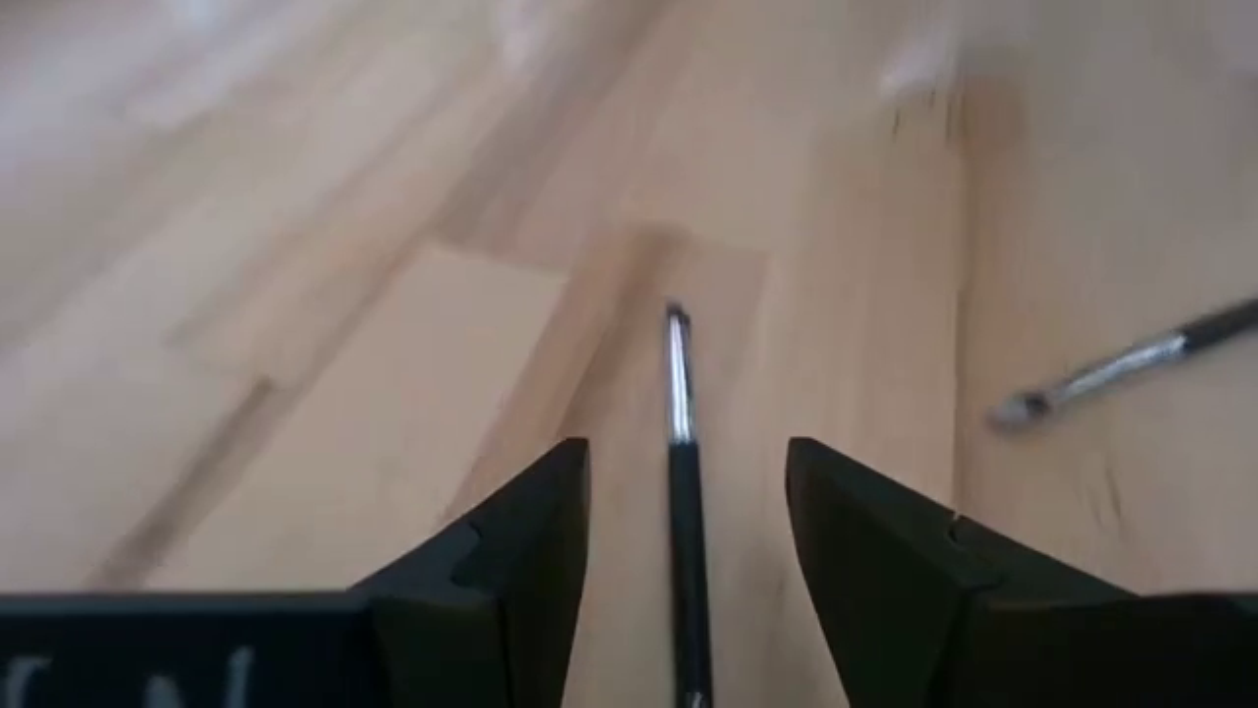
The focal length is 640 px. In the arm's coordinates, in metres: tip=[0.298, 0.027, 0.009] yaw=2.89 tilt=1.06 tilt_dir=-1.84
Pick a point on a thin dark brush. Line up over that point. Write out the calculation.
Thin dark brush: at (677, 394)
Spot straight below the gripper: (684, 514)
Offset right in the image ≈ 0.000 m
Offset up in the image ≈ 0.029 m
Image right, in the arm's axes = (cos(yaw), sin(yaw)) = (cos(2.89), sin(2.89)) = (-0.969, 0.249)
Image up, in the arm's axes = (-sin(yaw), cos(yaw)) = (-0.249, -0.969)
Move = offset right * image right + offset up * image up = 0.000 * (-0.969, 0.249) + 0.029 * (-0.249, -0.969) = (-0.007, -0.028) m
New position = tip + move = (0.298, 0.027) + (-0.007, -0.028) = (0.291, -0.001) m
Length of the move = sqrt((-0.007)^2 + (-0.028)^2) = 0.029 m
Lined up before the move (within 0.02 m)? 0.029 >= 0.02, so no
